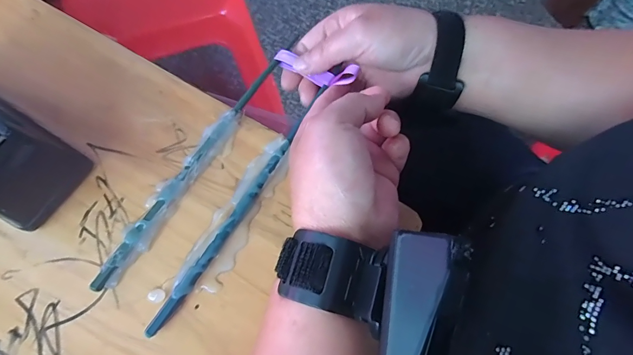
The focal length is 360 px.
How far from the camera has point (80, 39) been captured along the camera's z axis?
296 millimetres

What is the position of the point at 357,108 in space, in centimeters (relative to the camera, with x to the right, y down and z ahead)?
(2.4, -4.1, 20.9)

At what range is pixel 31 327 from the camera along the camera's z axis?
22.3 centimetres

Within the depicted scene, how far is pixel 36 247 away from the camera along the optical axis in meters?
0.239

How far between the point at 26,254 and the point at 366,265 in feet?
0.742

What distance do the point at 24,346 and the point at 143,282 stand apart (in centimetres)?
7.7

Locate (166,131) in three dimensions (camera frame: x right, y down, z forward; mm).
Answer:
(-114, -35, 270)

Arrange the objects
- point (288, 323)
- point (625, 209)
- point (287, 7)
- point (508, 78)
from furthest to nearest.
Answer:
1. point (287, 7)
2. point (508, 78)
3. point (625, 209)
4. point (288, 323)

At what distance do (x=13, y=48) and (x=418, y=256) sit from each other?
349 millimetres

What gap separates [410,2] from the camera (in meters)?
1.253

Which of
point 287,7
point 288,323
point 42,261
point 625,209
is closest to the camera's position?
point 288,323

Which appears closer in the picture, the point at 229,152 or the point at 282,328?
the point at 282,328

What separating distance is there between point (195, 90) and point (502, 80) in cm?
23.8

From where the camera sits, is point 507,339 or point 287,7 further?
point 287,7

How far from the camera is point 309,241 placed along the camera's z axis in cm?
17.6

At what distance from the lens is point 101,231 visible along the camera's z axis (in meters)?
0.244

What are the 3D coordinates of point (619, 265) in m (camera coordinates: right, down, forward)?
(0.151, 0.044, 0.177)

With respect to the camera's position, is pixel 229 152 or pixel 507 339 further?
pixel 229 152

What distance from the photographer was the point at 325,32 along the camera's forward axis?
0.289m

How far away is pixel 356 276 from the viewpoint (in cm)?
17.4

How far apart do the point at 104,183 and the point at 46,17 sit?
16.9 centimetres

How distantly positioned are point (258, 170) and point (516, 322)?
0.183 metres

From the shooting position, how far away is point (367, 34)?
0.831 feet
